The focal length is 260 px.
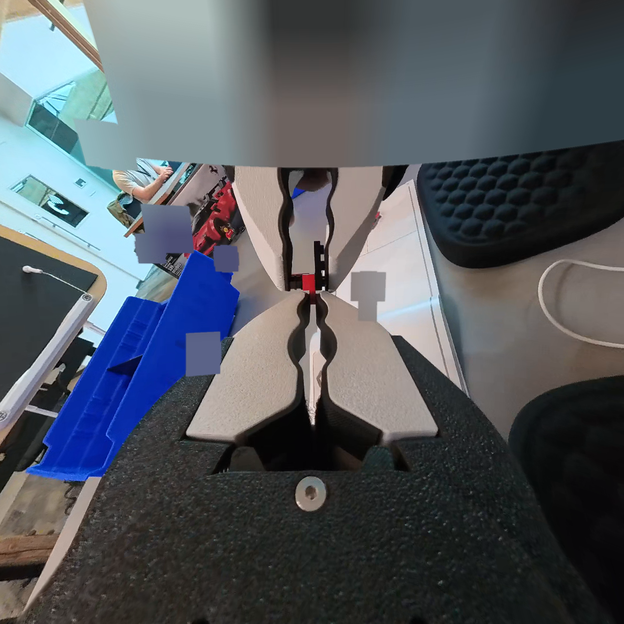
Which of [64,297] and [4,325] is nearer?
[4,325]

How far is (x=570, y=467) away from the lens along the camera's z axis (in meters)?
0.117

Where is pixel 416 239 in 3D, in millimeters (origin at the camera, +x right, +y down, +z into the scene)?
(106, -73, 264)

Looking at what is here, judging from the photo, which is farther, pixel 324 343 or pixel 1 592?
pixel 1 592

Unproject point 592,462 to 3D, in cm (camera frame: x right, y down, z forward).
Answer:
(12.2, 6.5, 11.3)

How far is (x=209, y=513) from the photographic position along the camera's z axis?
47mm

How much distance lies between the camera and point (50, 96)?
398.2 cm

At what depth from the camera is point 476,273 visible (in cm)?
20.9

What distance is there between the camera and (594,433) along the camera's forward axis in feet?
0.384

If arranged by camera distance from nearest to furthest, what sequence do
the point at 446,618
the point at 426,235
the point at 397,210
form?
the point at 446,618, the point at 426,235, the point at 397,210

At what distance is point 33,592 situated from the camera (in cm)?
37.2

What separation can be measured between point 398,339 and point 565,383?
123mm

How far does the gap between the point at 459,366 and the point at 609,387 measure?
6.9 centimetres

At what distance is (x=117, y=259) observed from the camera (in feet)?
14.494

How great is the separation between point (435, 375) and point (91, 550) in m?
0.087

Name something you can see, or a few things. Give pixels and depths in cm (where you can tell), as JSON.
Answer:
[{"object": "black studded plate", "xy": [319, 260], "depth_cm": 13.3}, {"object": "red brick", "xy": [308, 280], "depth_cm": 13.1}, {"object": "white cable", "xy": [541, 299]}]

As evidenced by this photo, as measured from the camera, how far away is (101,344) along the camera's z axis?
42.6 centimetres

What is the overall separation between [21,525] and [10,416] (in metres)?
3.580
